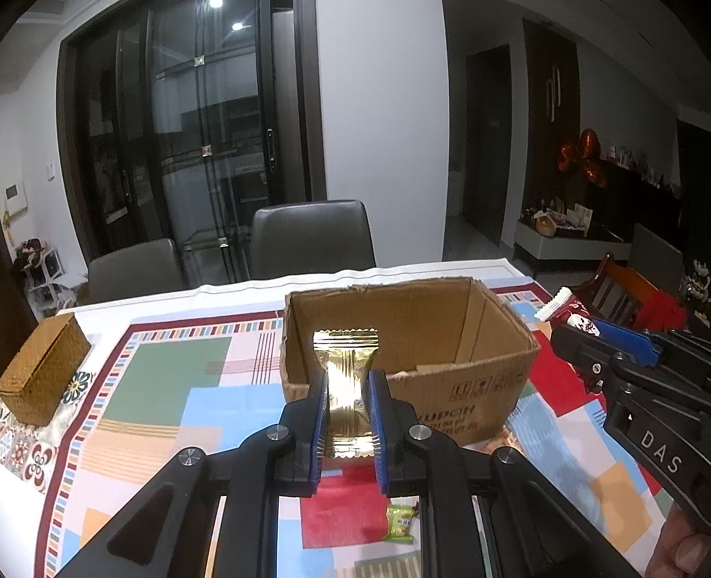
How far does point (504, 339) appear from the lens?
28.7cm

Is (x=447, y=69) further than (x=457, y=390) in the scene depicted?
Yes

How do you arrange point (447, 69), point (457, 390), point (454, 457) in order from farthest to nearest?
point (447, 69) → point (457, 390) → point (454, 457)

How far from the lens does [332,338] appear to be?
0.129 meters

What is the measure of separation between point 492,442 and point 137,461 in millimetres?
451

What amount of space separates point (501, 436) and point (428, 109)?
1.328 meters

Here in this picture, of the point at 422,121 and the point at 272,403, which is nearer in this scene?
the point at 272,403

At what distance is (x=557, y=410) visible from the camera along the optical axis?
31.6 cm

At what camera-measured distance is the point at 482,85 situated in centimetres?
237.0

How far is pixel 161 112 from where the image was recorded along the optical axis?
1041 mm

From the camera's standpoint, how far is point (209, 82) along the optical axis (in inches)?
40.14

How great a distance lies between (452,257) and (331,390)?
253.5cm

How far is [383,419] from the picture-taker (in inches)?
3.13

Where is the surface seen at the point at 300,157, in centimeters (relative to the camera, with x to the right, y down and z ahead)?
(-26.2, -63.3, 128.0)

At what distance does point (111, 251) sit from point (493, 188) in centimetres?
341.6

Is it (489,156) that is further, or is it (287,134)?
(489,156)

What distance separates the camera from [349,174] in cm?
125.7

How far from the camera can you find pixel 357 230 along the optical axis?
2.939 feet

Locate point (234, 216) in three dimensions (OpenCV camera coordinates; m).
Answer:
(-0.638, -0.388, 1.408)

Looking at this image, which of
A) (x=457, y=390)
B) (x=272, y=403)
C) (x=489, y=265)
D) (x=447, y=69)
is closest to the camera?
(x=457, y=390)

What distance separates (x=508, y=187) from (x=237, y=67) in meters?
2.434

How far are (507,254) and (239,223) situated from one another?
91.86 inches

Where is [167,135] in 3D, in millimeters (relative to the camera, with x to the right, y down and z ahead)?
(-957, -812, 1112)
